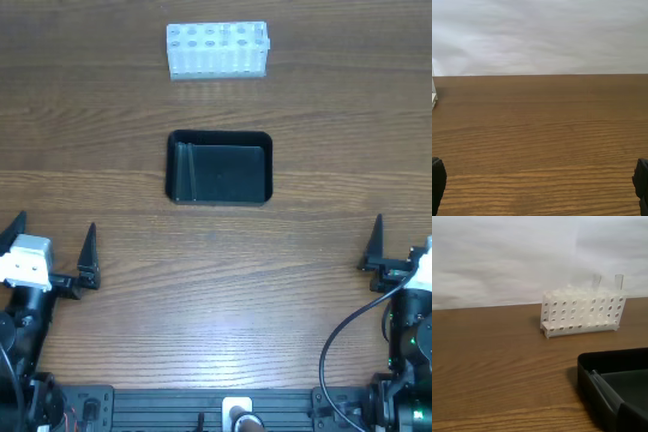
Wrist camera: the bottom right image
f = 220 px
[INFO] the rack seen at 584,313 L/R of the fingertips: Right.
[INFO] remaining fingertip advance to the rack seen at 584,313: 38.0 cm.
